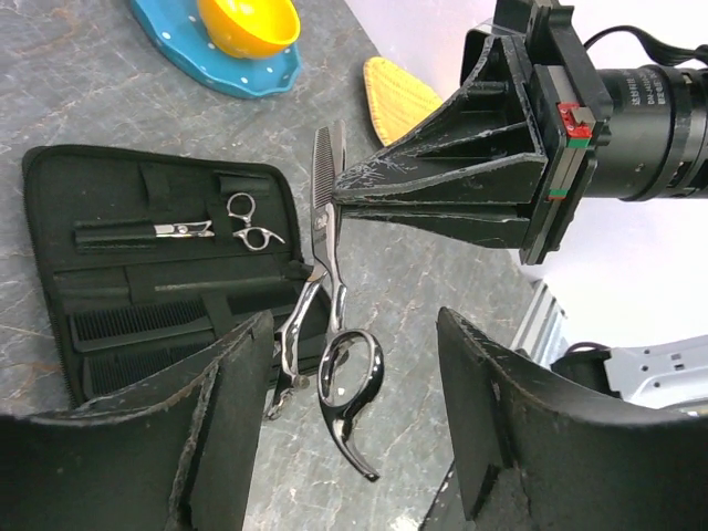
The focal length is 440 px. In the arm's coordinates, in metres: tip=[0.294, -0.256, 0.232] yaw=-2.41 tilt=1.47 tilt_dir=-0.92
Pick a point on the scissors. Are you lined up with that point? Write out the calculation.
Scissors: pixel (325, 149)
Spot straight below the gripper: (161, 429)
Gap right in the image: about -0.010 m (measured in the arm's xy plane; from this camera angle, the point appears right of the landing spot)
Gap up in the image: about 0.084 m
Image right, in the arm's axes = (cos(yaw), sin(yaw)) = (cos(-2.41), sin(-2.41)) = (-0.744, -0.668)
Image up, in the arm's axes = (-sin(yaw), cos(yaw)) = (0.668, -0.744)
Move = gap right * image right + gap up * image up = -0.010 * (-0.744, -0.668) + 0.084 * (0.668, -0.744) = (0.064, -0.056) m
Goal = tip + move = (0.294, -0.256) + (0.064, -0.056) = (0.358, -0.312) m
Distance to move = sqrt(0.064^2 + (-0.056)^2) = 0.085 m
Lined up (within 0.02 m)? 0.085 >= 0.02, so no
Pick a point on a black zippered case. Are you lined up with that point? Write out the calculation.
Black zippered case: pixel (136, 299)
Spot straight below the gripper: (161, 429)
Gap right in the image: about -0.041 m
Gap up in the image: about 0.083 m
Image right, in the arm's axes = (cos(yaw), sin(yaw)) = (cos(-2.41), sin(-2.41)) = (-0.744, -0.668)
Image up, in the arm's axes = (-sin(yaw), cos(yaw)) = (0.668, -0.744)
Move = gap right * image right + gap up * image up = -0.041 * (-0.744, -0.668) + 0.083 * (0.668, -0.744) = (0.086, -0.034) m
Goal = tip + move = (0.294, -0.256) + (0.086, -0.034) = (0.380, -0.290) m
Distance to move = sqrt(0.086^2 + (-0.034)^2) = 0.092 m
Lined up (within 0.02 m)? 0.092 >= 0.02, so no
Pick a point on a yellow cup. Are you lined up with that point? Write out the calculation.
Yellow cup: pixel (249, 28)
Spot straight below the gripper: (161, 429)
Gap right in the image: about -0.025 m (measured in the arm's xy plane; from this camera angle, the point appears right of the landing spot)
Gap up in the image: about 0.356 m
Image right, in the arm's axes = (cos(yaw), sin(yaw)) = (cos(-2.41), sin(-2.41)) = (-0.744, -0.668)
Image up, in the arm's axes = (-sin(yaw), cos(yaw)) = (0.668, -0.744)
Move = gap right * image right + gap up * image up = -0.025 * (-0.744, -0.668) + 0.356 * (0.668, -0.744) = (0.256, -0.248) m
Goal = tip + move = (0.294, -0.256) + (0.256, -0.248) = (0.550, -0.504) m
Distance to move = sqrt(0.256^2 + (-0.248)^2) = 0.356 m
Lined up (within 0.02 m)? 0.356 >= 0.02, so no
